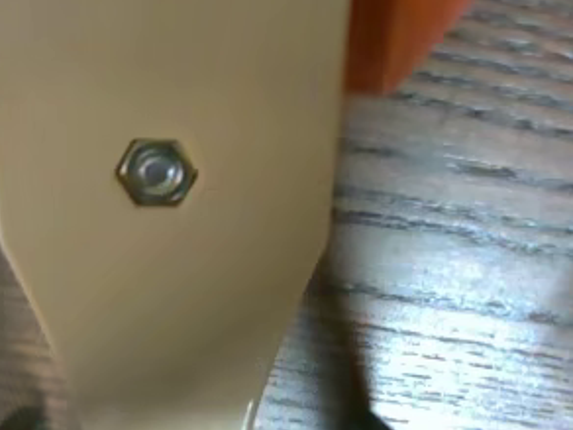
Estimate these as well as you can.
depth at the spot at 110,301 = 3 inches.
range the spot at 371,205 to the spot at 246,122 = 1 inch.
the spot at 371,205 observed depth = 3 inches.
depth of the spot at 450,334 = 4 inches.
